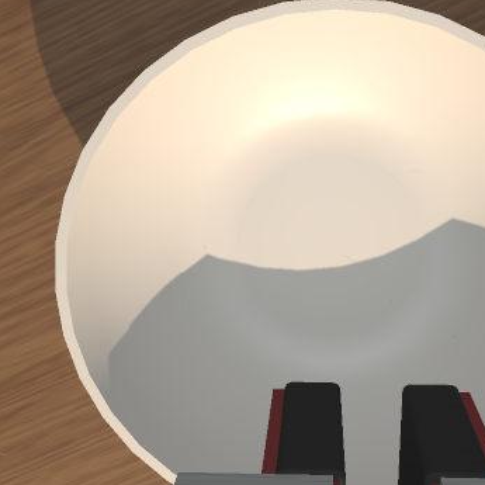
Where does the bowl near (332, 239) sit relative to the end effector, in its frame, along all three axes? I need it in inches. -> 0.2 left, 0.3 up, 3.5 forward
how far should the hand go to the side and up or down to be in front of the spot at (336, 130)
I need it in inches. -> 0.1 left, 1.7 up
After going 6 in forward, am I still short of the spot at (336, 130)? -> no
